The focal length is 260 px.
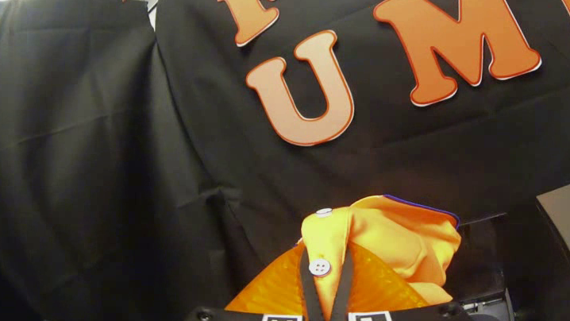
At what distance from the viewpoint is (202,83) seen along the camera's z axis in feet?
3.243

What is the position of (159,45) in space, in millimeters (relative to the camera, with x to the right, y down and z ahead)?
(-662, -629, 1081)

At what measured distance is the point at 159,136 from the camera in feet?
3.123

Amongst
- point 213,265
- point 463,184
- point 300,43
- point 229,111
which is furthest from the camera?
point 229,111

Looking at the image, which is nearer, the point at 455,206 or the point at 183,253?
the point at 455,206

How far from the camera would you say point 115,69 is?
0.876 m

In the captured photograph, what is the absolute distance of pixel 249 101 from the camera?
0.908 meters

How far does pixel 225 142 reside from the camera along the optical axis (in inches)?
38.41

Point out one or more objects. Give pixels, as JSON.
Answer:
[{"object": "yellow-orange garment", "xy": [394, 244]}, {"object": "black cloth wall", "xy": [73, 160]}]

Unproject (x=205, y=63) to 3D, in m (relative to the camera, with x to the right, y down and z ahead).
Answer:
(-0.344, -0.446, 0.971)

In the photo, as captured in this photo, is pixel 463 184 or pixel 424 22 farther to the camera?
pixel 463 184

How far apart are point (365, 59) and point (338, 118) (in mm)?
217

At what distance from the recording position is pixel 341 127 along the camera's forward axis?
753 mm

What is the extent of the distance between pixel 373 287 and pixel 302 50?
2.585 ft

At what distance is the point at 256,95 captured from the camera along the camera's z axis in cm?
88.8

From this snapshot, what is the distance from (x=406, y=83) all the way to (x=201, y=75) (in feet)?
2.584

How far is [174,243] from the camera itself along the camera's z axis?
0.824m

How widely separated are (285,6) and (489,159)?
0.855 metres
